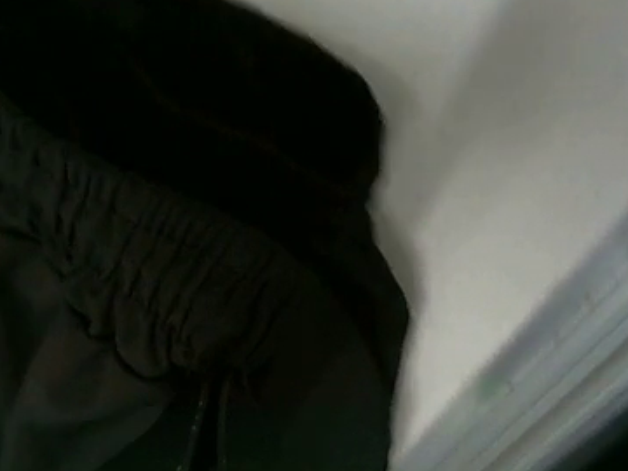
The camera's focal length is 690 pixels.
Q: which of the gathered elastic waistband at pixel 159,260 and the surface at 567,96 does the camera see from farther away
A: the surface at 567,96
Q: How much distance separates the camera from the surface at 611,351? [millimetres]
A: 248 mm
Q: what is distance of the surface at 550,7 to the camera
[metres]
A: 0.181 m
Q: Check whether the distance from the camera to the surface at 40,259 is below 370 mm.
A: yes
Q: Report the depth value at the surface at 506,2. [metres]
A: 0.181 m
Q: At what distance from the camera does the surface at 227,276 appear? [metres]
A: 0.165 m
